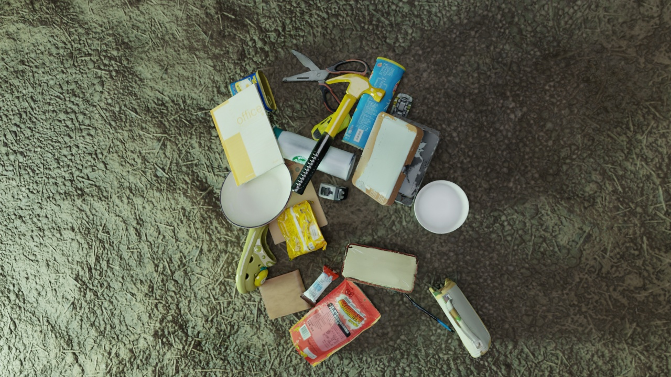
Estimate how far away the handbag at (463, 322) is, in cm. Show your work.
Opposite edges: (443, 285), (485, 353)
Actual span parallel to the image plane ≈ 17.1 cm
Span in pixels = √((485 − 443)² + (353 − 285)²) = 80 px
Focal length ≈ 480 px
Distance = focal length × actual span / span in pixels = 480 × 17.1 / 80 = 102.6 cm
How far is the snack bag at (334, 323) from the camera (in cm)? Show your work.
Opposite edges: (298, 353), (365, 295)
Actual span parallel to the image plane ≈ 21.3 cm
Span in pixels = √((365 − 298)² + (353 − 295)²) = 89 px
Distance = focal length × actual span / span in pixels = 480 × 21.3 / 89 = 114.9 cm
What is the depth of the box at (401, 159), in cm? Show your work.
Opposite edges: (411, 120), (377, 202)
Actual span parallel to the image plane ≈ 19.2 cm
Span in pixels = √((411 − 377)² + (202 − 120)²) = 89 px
Distance = focal length × actual span / span in pixels = 480 × 19.2 / 89 = 103.6 cm
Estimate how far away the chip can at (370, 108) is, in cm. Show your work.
Opposite edges: (392, 60), (354, 147)
Actual span parallel to the image plane ≈ 21.9 cm
Span in pixels = √((392 − 354)² + (147 − 60)²) = 95 px
Distance = focal length × actual span / span in pixels = 480 × 21.9 / 95 = 110.7 cm
